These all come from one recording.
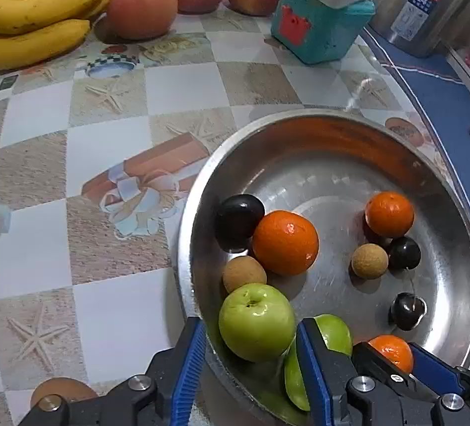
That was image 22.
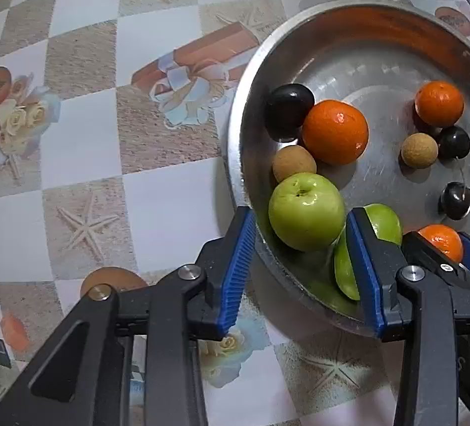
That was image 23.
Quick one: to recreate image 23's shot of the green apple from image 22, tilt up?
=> No
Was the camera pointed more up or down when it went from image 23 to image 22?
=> Up
